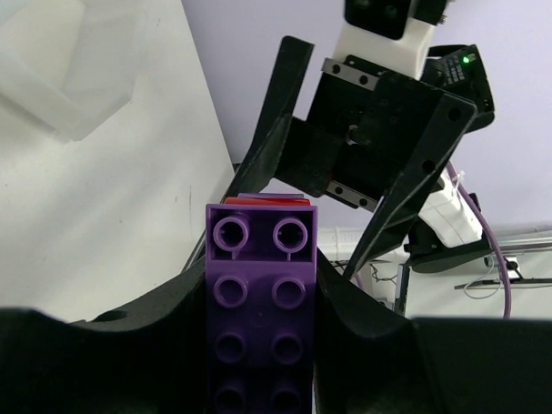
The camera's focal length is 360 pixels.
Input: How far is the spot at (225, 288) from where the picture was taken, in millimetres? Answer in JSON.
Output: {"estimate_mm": 105}
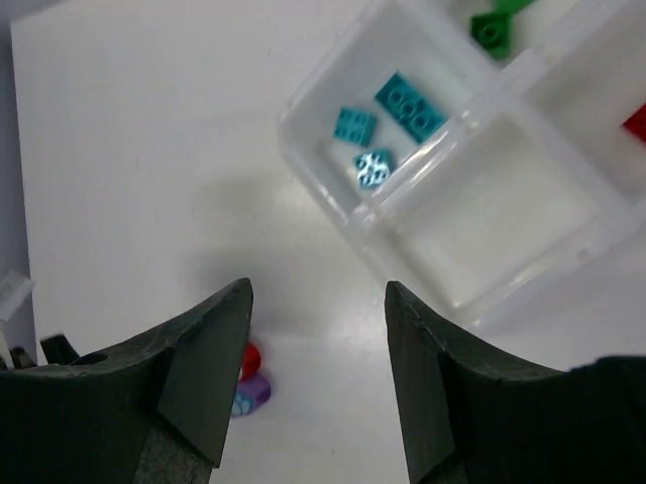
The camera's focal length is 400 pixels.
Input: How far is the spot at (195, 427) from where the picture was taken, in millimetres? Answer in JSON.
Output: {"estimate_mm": 92}
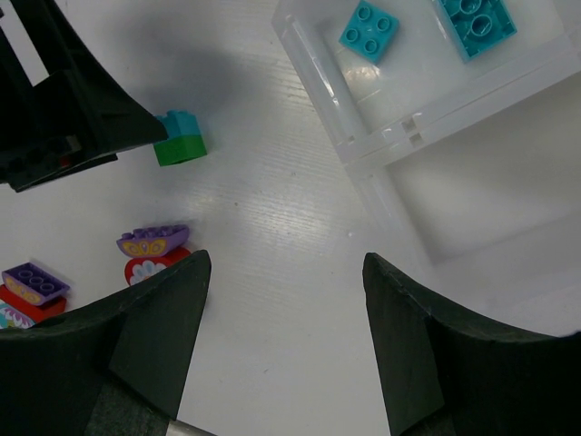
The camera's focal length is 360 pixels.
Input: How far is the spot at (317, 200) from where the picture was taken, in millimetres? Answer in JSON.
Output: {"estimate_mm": 316}
